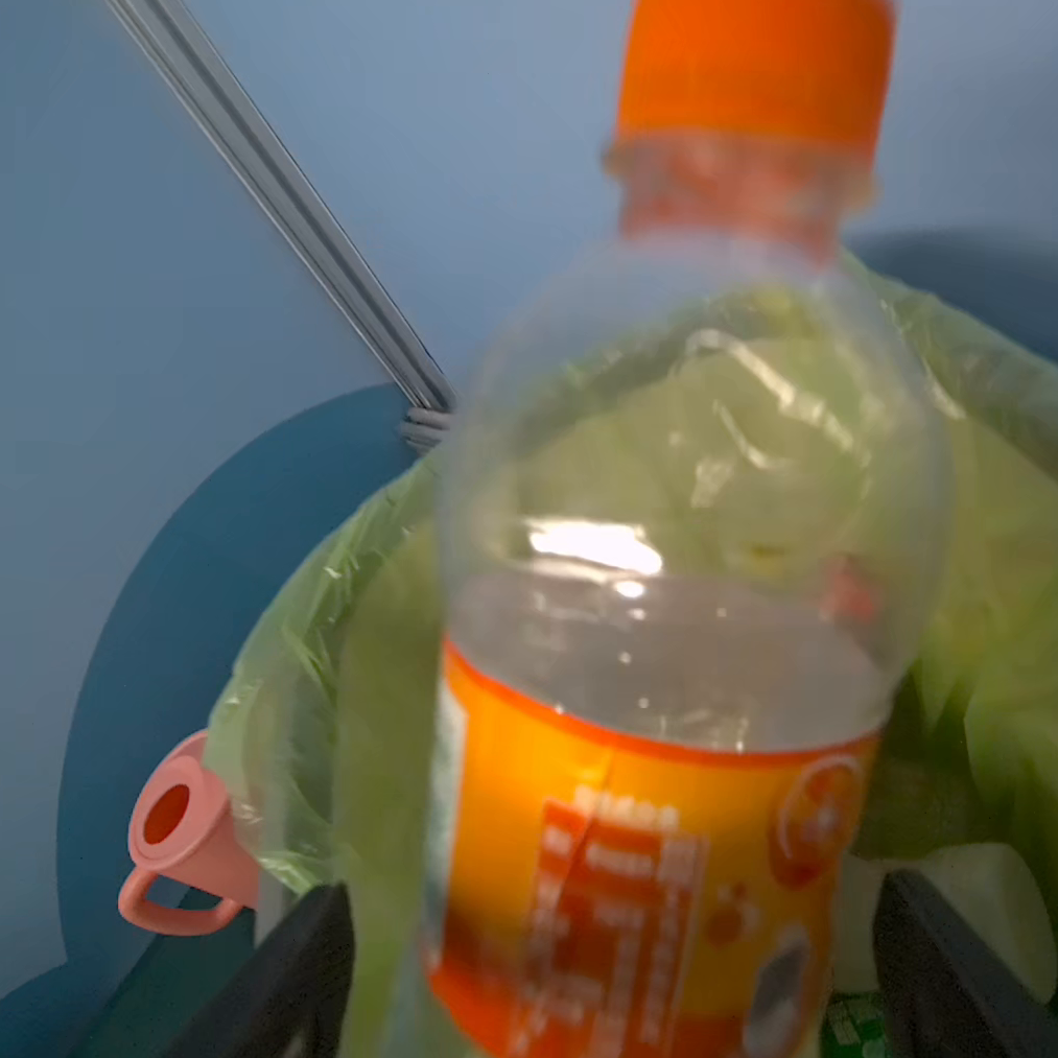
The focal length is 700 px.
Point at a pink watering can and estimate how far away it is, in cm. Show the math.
Pixel: (183, 824)
Edge pixels: (147, 783), (207, 933)
Span in pixels = sqrt((207 - 147)^2 + (933 - 783)^2) = 162 px
Real span: about 12.3 cm
Depth = focal length * real span / span in pixels = 700 * 12.3 / 162 = 53.1 cm
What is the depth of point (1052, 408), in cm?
17.8
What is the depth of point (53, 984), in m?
0.58
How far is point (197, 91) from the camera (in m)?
0.50
